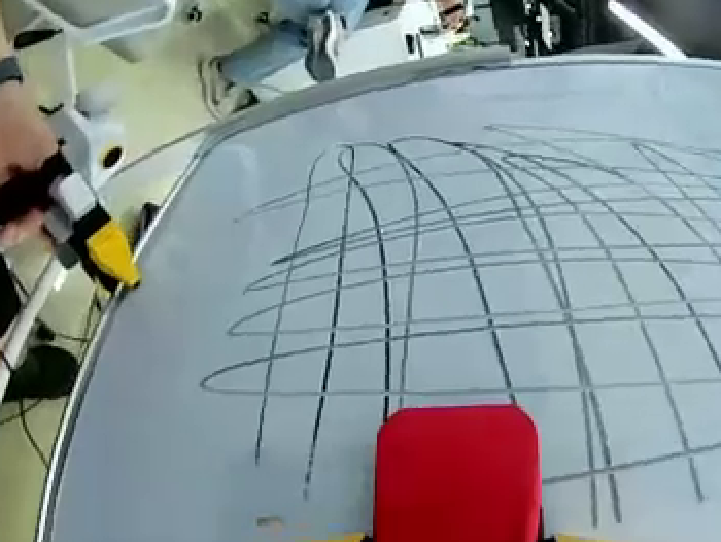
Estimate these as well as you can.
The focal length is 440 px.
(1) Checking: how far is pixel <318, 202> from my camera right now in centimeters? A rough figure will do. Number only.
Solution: 27
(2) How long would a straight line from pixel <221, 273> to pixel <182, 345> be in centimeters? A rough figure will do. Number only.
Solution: 5
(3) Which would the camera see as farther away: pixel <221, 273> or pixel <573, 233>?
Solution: pixel <221, 273>
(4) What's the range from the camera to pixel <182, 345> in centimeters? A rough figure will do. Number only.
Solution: 23
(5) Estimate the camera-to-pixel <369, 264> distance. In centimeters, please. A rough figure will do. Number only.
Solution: 21
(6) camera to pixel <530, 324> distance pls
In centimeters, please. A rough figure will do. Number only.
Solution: 16
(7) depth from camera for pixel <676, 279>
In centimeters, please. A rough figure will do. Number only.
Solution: 15
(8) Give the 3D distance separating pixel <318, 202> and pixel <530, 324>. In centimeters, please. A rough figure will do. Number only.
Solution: 16
